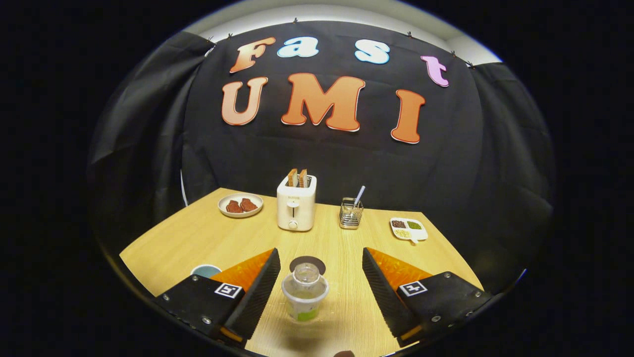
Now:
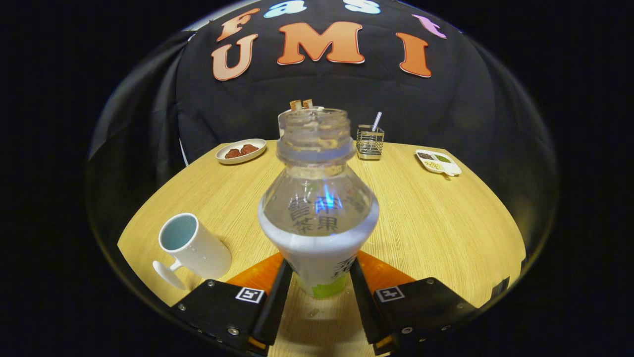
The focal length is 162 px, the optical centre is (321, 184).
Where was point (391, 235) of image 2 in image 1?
[352, 294]
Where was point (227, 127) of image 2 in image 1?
[227, 171]
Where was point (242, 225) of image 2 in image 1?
hidden
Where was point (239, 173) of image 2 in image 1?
[239, 228]
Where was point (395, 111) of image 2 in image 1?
[380, 181]
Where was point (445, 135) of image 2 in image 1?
[424, 198]
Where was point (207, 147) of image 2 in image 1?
[206, 185]
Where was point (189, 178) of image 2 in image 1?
[193, 220]
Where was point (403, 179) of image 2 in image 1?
[373, 247]
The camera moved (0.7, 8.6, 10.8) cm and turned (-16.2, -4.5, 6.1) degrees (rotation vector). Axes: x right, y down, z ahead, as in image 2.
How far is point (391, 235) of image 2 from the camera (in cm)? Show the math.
Same point in image 1: (352, 294)
Lens distortion: too large to triangulate
Estimated depth ≈ 22.1 cm
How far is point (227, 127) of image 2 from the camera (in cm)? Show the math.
Same point in image 1: (227, 171)
Lens distortion: too large to triangulate
Estimated depth ≈ 68.3 cm
